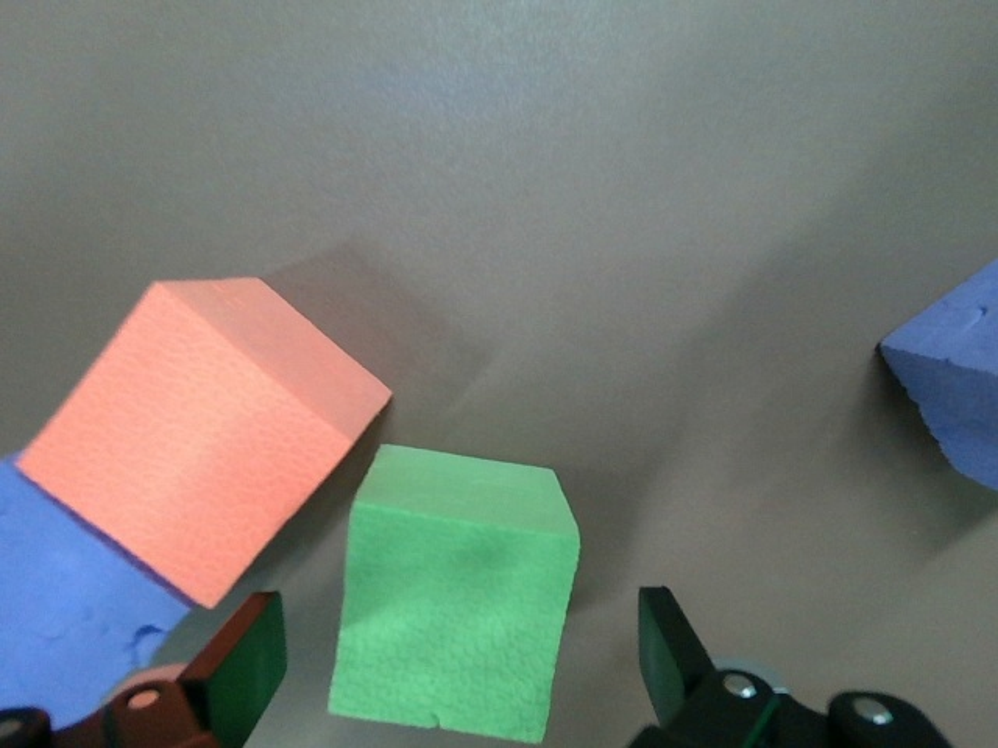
- the orange block seen at (212, 413) longest dimension: 3.2 inches
- the orange block seen at (212, 413) width across: 2.3 inches
- distance camera to the orange block seen at (212, 413): 5.6 inches
- d(the green block seen at (462, 546), the orange block seen at (212, 413)): 2.7 inches
